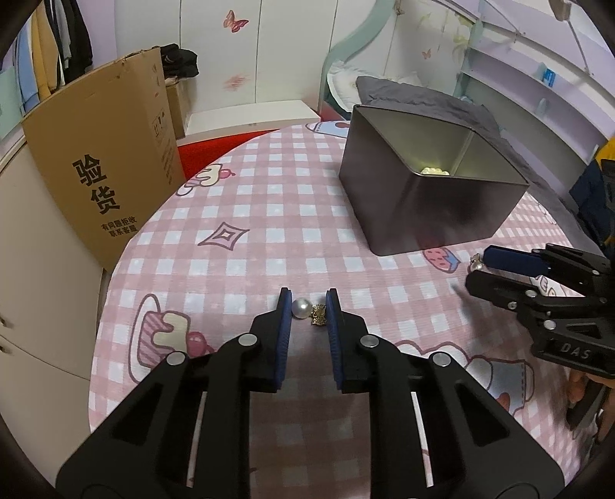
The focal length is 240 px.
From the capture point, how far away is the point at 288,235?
0.157 m

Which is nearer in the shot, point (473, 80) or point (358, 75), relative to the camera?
point (358, 75)

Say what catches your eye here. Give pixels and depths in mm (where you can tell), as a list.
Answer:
- tall cardboard box (104,165)
- pink checked tablecloth (250,250): 147 mm
- pearl earring (302,308): 121 mm

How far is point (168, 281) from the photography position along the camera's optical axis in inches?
4.91

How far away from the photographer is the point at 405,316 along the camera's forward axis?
127 millimetres

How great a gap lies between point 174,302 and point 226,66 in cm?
125.6

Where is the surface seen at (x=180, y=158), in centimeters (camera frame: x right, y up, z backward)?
(-55.0, 33.5, -87.9)

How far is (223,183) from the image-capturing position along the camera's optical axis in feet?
0.611

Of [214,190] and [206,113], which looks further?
[206,113]

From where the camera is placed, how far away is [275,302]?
0.126m

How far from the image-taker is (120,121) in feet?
1.321

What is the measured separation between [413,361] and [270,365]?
4.8cm

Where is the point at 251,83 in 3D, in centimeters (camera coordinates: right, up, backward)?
(-30.6, 81.0, -105.2)

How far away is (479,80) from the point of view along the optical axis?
109.6 cm

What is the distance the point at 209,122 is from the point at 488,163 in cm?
110.4

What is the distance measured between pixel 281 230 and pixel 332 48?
133.5 centimetres

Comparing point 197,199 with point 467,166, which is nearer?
point 197,199

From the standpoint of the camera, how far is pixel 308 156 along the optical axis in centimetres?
22.2
